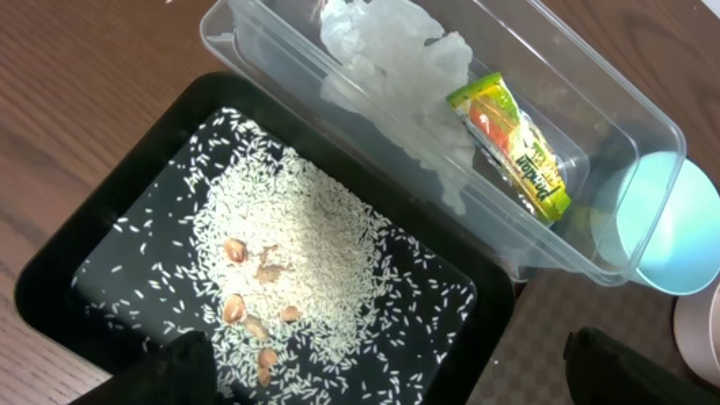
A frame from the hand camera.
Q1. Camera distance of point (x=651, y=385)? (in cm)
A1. 6.5 centimetres

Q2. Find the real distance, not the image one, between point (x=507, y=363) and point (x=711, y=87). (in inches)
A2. 15.2 inches

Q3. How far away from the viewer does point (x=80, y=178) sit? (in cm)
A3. 30.0 centimetres

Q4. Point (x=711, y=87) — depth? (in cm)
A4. 45.6 centimetres

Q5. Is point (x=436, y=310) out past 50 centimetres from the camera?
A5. no

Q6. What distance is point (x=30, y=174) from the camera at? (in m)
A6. 0.295 metres

